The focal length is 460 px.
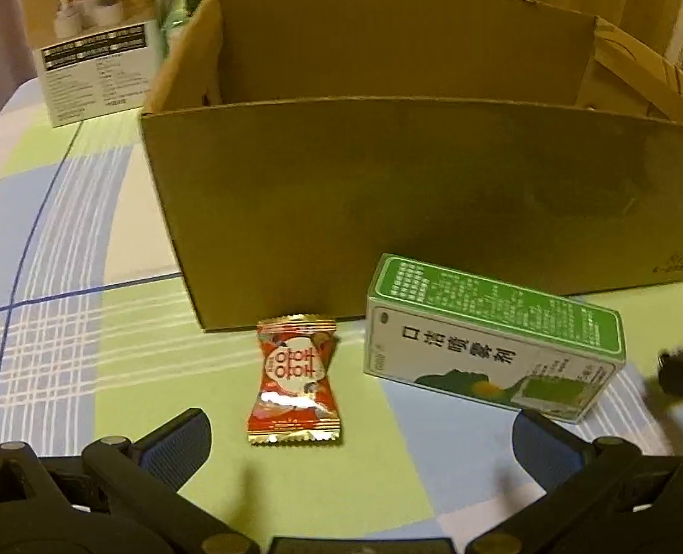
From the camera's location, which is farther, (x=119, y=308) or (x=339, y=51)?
(x=339, y=51)

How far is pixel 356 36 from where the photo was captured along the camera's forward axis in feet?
1.09

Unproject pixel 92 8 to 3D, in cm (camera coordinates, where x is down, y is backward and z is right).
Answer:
(-25.7, -33.8, -23.7)

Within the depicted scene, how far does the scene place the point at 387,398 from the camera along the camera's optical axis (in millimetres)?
220

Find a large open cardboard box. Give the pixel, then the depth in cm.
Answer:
(438,205), 19.7 cm

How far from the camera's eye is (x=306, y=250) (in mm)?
208

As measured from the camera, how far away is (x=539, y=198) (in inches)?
7.88

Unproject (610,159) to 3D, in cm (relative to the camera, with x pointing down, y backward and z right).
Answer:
(-5.7, -18.5, 12.4)

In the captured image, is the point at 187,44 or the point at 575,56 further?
the point at 575,56

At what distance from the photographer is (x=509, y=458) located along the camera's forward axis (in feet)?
0.64

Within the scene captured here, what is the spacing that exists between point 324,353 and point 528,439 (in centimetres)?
12.5

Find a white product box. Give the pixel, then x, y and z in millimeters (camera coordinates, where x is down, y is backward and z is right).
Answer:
(90, 44), at (-229, -363, -247)

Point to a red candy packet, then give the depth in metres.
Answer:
[296,382], 0.207 metres

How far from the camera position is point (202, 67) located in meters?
0.25

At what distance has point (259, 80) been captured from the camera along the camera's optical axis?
35.1 cm

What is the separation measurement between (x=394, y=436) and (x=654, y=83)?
32.3cm

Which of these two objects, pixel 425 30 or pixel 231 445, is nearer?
pixel 231 445

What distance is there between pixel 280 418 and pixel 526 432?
0.374ft

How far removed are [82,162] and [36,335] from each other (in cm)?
19.2

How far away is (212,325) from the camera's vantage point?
240mm
